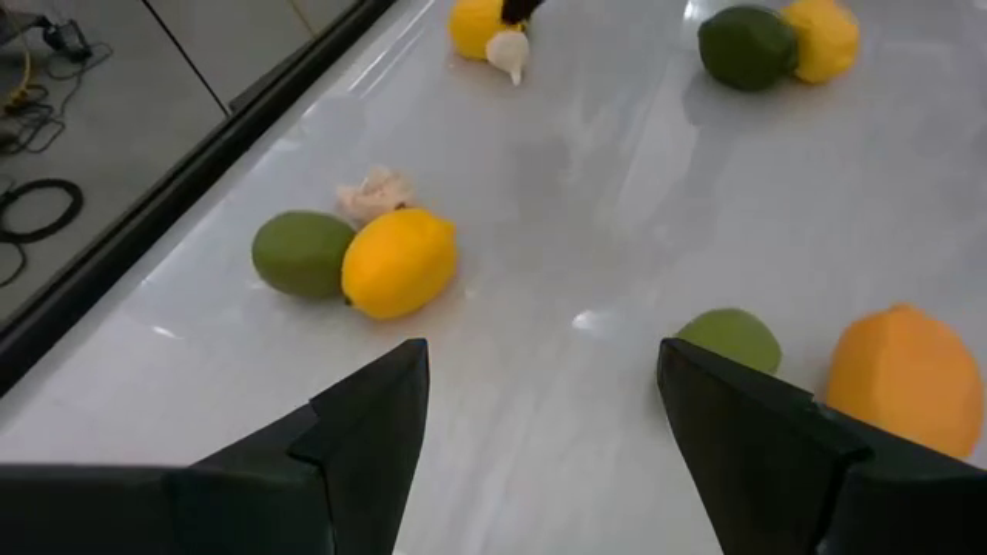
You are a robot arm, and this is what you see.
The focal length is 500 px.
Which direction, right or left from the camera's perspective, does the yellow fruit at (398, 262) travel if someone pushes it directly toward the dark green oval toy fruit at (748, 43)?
right
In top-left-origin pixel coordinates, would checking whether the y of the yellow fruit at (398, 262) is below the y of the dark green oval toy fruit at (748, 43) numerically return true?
no
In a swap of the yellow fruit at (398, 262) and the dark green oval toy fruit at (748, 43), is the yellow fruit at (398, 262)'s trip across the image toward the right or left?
right
